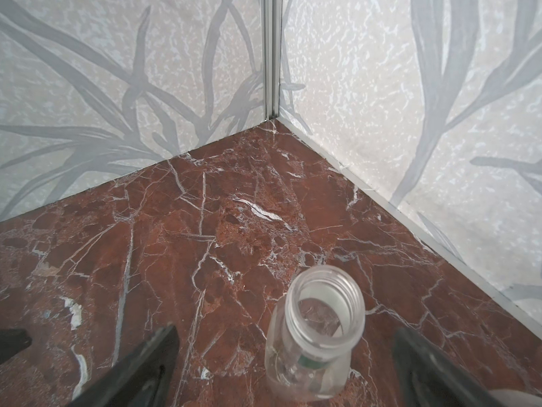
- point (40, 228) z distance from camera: 0.39 m
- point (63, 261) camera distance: 0.35 m
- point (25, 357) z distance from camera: 0.28 m
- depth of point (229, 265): 0.34 m
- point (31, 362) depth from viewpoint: 0.27 m
